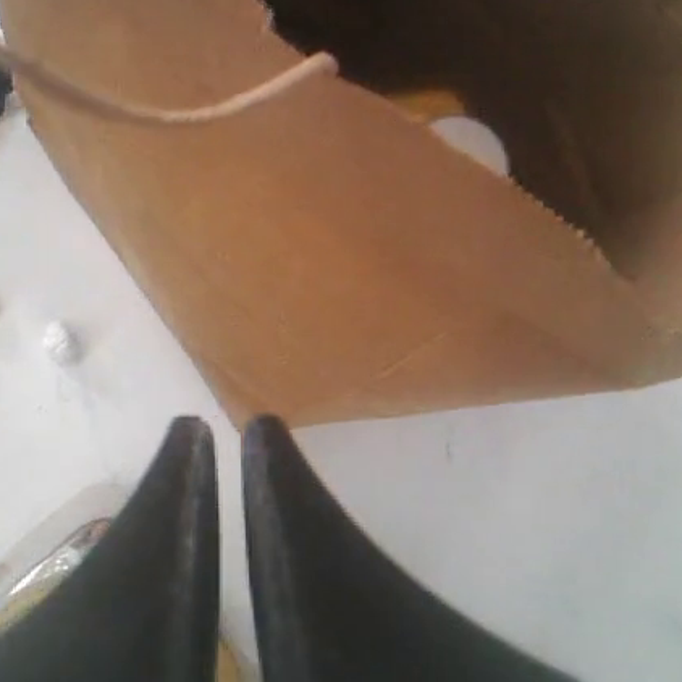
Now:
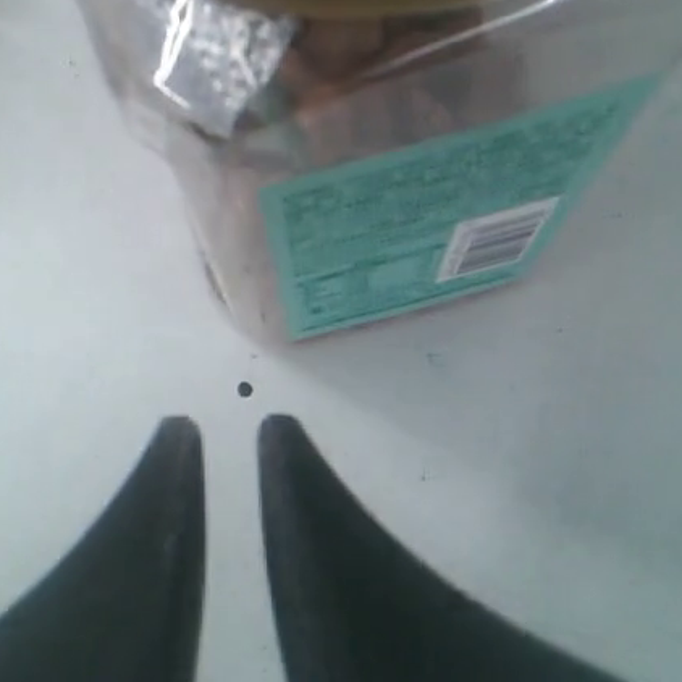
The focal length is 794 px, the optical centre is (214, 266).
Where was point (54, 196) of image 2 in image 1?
[4, 508]
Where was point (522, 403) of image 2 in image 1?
out of view
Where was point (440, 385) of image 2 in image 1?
out of view
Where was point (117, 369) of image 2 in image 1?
hidden
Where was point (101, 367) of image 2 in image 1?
hidden
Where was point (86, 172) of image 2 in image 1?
[29, 496]
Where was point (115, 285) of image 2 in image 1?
[30, 584]
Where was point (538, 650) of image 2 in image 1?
on the gripper
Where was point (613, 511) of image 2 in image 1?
out of view
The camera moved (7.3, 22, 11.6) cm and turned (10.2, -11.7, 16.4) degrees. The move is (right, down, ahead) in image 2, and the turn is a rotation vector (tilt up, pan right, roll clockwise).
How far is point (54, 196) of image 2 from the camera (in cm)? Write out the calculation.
In image 1: (4, 508)
Lens distortion: small
With the camera's turn undone = (4, 508) rotated by (-10.2, 11.7, -16.4) degrees = (260, 694)
Parallax in y = 694 - 196 = 498 px
Pixels from centre = 694 - 266 = 428 px
Depth = (focal length * move down - pixels from centre * move ahead) / parallax = (794 * 22 - 428 * 11.6) / 498 = (17468 - 4964.8) / 498 = 12503.2 / 498 = 25.1 cm
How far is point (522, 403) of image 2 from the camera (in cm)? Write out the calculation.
In image 1: out of view, so can't triangulate
Depth: about 21.4 cm
